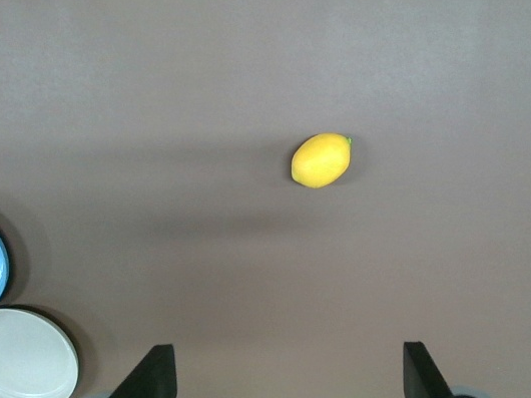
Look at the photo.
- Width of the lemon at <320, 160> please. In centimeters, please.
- 7.6 centimeters.
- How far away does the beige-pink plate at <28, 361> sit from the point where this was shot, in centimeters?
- 63.8 centimeters.
